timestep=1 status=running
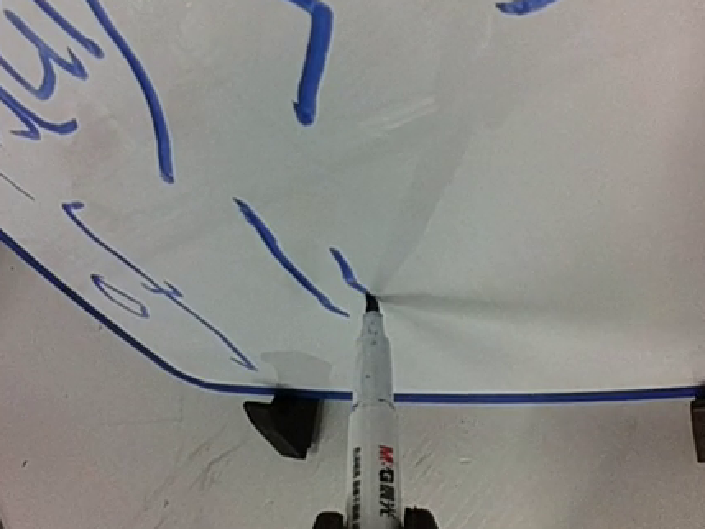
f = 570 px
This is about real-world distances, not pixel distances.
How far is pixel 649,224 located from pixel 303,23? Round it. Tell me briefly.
Somewhere around 7 cm.
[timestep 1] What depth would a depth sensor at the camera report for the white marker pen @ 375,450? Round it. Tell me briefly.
Roughly 11 cm.
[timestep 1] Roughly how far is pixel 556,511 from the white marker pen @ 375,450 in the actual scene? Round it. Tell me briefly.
About 10 cm.
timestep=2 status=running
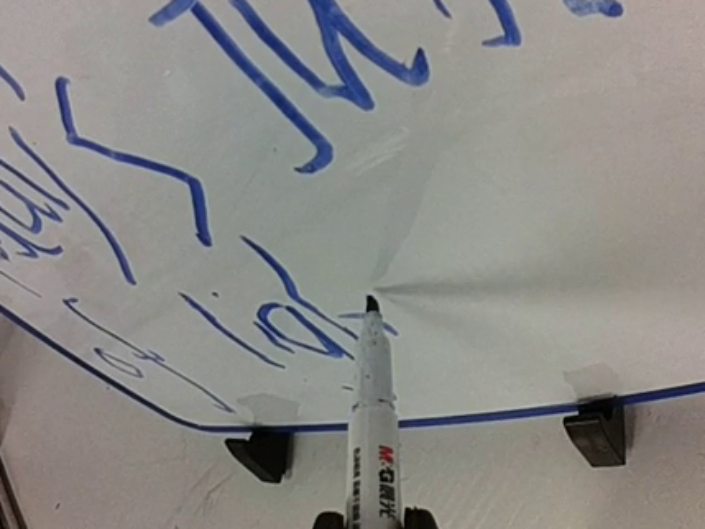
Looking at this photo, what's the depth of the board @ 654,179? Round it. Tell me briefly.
Roughly 10 cm from the viewpoint.
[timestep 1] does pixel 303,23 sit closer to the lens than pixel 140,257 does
Yes
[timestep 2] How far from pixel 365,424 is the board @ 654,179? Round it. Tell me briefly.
About 8 cm apart.
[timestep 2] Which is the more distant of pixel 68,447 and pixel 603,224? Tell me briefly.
Pixel 68,447 is more distant.
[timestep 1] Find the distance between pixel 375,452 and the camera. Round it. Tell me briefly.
The camera is 11 cm from pixel 375,452.
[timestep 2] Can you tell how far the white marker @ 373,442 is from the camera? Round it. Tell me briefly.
The white marker @ 373,442 sits about 11 cm away.
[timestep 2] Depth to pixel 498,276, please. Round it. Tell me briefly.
Close to 13 cm.
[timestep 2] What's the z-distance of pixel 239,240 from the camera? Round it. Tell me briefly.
14 cm.
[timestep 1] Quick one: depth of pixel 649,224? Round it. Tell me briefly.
Depth: 10 cm.
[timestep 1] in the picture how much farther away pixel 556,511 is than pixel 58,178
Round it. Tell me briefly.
Close to 3 cm.
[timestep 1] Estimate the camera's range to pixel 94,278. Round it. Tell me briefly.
Close to 18 cm.
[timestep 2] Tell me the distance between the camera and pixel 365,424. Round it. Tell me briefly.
Approximately 11 cm.
